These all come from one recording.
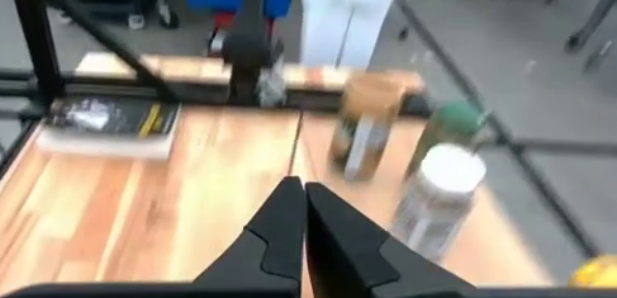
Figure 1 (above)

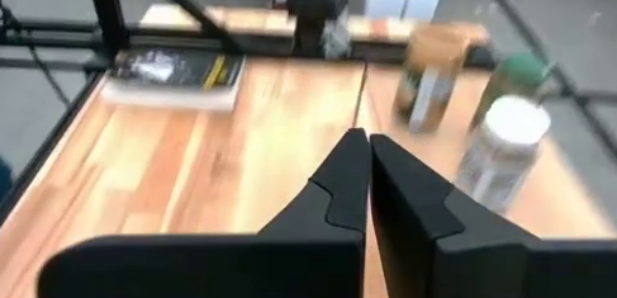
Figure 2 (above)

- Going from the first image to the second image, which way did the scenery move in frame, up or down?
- Up
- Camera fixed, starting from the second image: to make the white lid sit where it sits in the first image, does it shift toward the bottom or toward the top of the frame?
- Toward the bottom
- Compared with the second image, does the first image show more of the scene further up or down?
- Up
